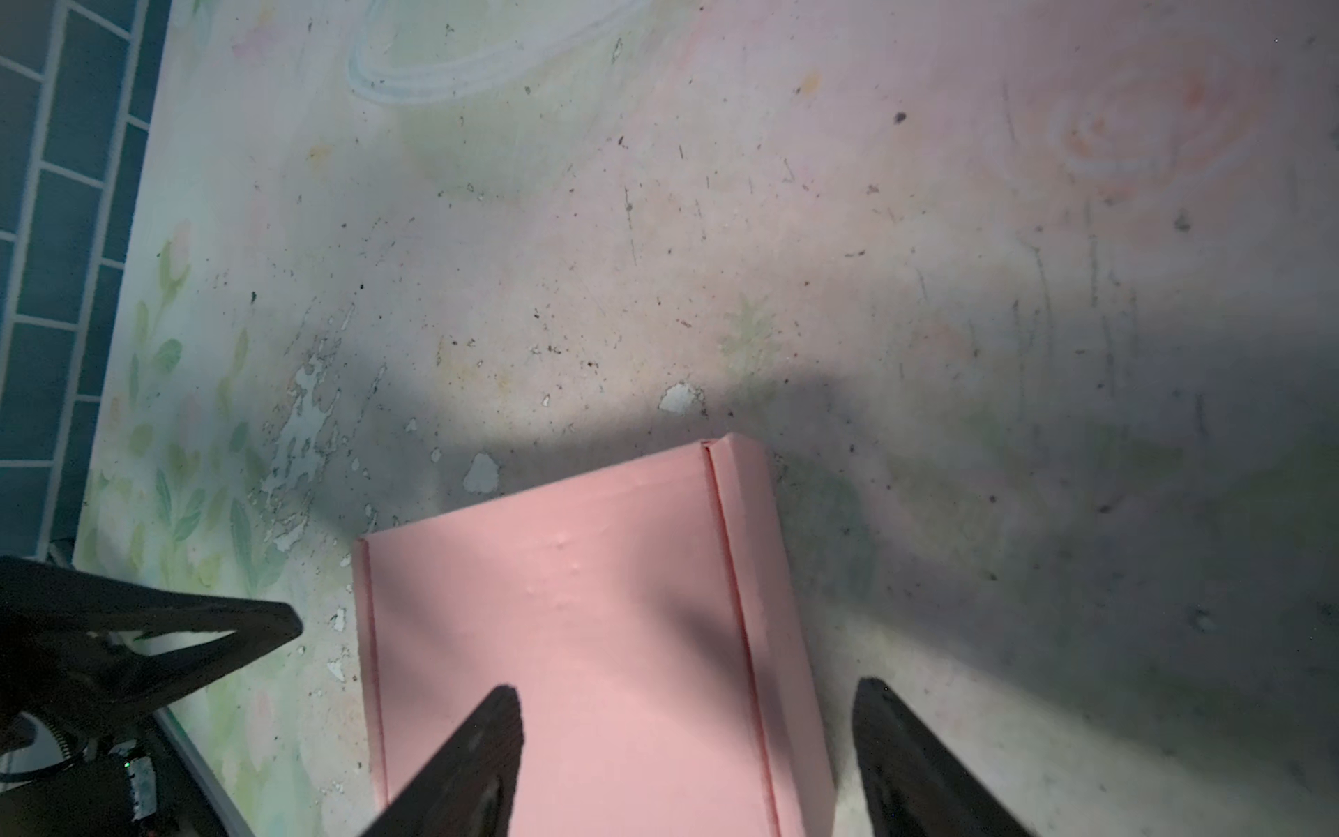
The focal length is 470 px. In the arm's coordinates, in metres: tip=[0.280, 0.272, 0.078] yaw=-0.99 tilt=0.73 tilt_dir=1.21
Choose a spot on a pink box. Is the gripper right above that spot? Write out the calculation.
Pink box: pixel (602, 591)
Spot straight below the gripper: (721, 667)
Gap right in the image ≈ -0.035 m
Gap up in the image ≈ 0.014 m
Image right, in the arm's axes = (cos(yaw), sin(yaw)) = (cos(-0.99), sin(-0.99)) = (0.549, -0.836)
Image up, in the arm's axes = (-sin(yaw), cos(yaw)) = (0.836, 0.549)
Move = gap right × image right + gap up × image up = -0.035 × (0.549, -0.836) + 0.014 × (0.836, 0.549) = (-0.008, 0.037) m
Target = tip + move = (0.280, 0.272) + (-0.008, 0.037) = (0.272, 0.309) m
Distance to move = √((-0.008)² + 0.037²) = 0.038 m
Lined up (within 0.02 m)? 0.038 ≥ 0.02, so no
